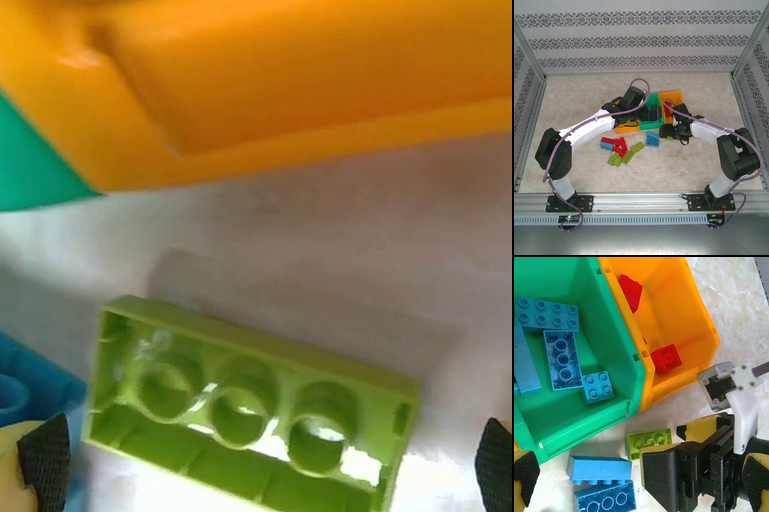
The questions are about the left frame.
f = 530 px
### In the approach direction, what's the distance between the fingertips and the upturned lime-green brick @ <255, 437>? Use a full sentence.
The along-axis distance from the fingertips to the upturned lime-green brick @ <255, 437> works out to 0.009 metres.

